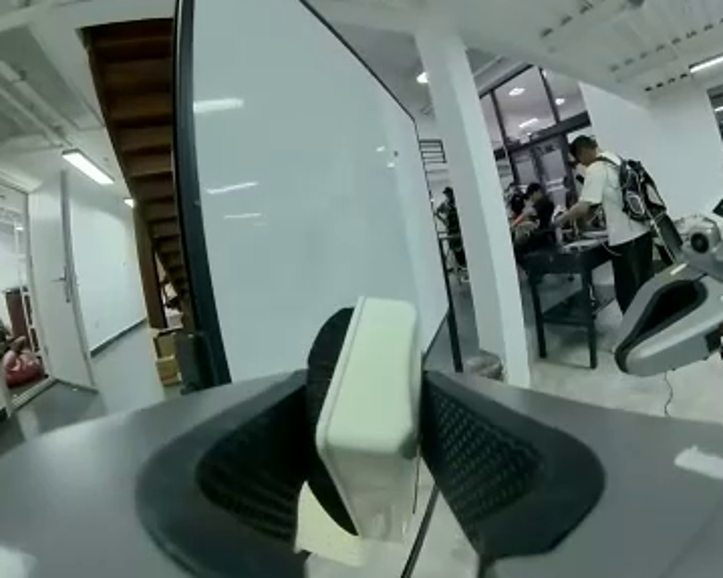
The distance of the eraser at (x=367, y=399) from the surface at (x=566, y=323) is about 2.40 m.
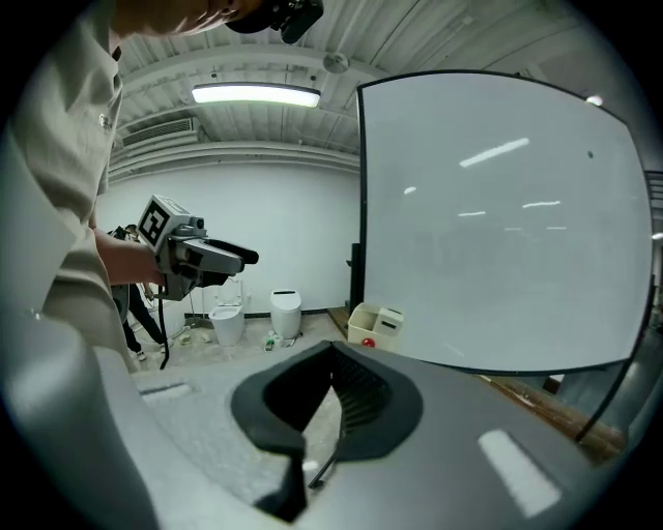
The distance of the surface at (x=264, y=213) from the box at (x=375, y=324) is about 2.39 m.
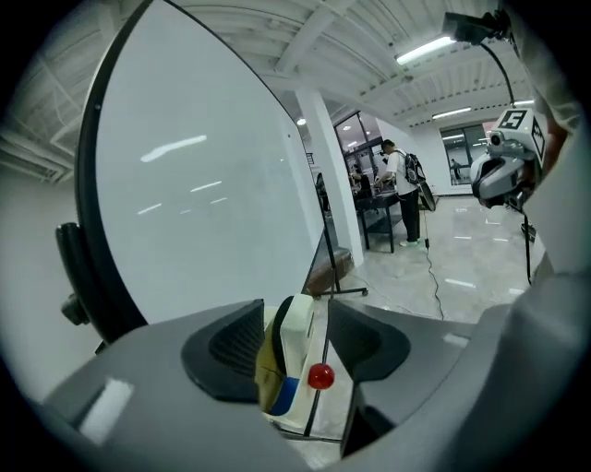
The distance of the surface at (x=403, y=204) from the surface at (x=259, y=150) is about 2.20 m.
